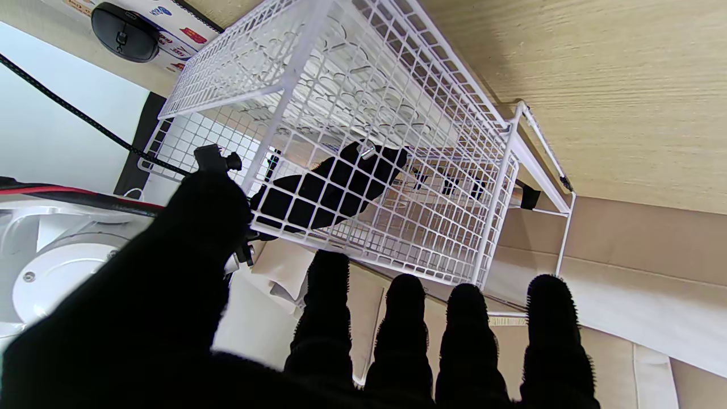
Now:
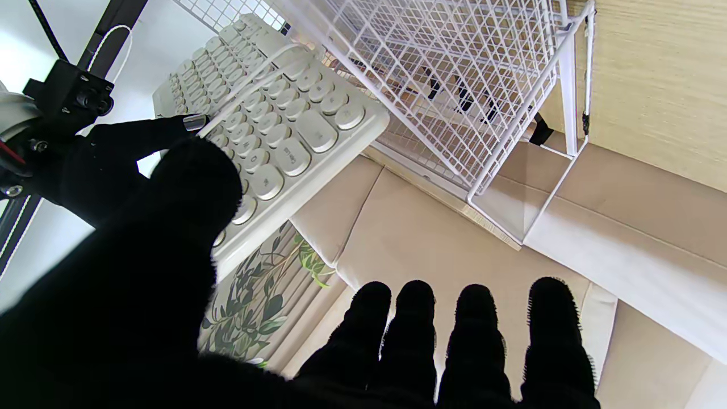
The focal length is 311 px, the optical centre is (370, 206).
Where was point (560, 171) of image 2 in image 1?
[561, 230]
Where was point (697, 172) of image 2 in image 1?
[692, 206]
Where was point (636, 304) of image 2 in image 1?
[692, 357]
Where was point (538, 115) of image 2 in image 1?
[519, 183]
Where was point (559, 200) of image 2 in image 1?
[569, 260]
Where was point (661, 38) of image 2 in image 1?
[595, 115]
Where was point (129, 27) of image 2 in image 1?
[141, 189]
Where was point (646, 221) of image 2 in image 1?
[664, 263]
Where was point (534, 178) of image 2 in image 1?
[538, 242]
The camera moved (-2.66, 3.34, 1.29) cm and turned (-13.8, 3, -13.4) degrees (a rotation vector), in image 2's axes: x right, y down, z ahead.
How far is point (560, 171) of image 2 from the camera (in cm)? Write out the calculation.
Match in image 1: (561, 230)
Lens distortion: small
With the camera's turn undone = (561, 230) rotated by (13.8, -3, 13.4) degrees = (537, 196)
Shift in y = 196 − 171 = 25 px
Pixels from centre = 196 − 206 = -10 px
Depth = (focal length × move down − pixels from centre × move ahead) / shift = (311 × 3.34 − (-10) × 1.29) / 25 = (1038.74 − (-12.9)) / 25 = 1051.64 / 25 = 42.1 cm
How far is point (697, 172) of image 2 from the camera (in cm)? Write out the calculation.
Match in image 1: (692, 206)
Lens distortion: small
With the camera's turn undone = (692, 206) rotated by (13.8, -3, 13.4) degrees = (660, 203)
Shift in x = 660 − 697 = -37 px
Pixels from centre = 660 − 370 = 290 px
Depth = (focal length × move right − pixels from centre × move ahead) / shift = (311 × (-2.66) − 290 × 1.29) / (-37) = (-827.26 − 374.1) / (-37) = -1201.36 / (-37) = 32.5 cm
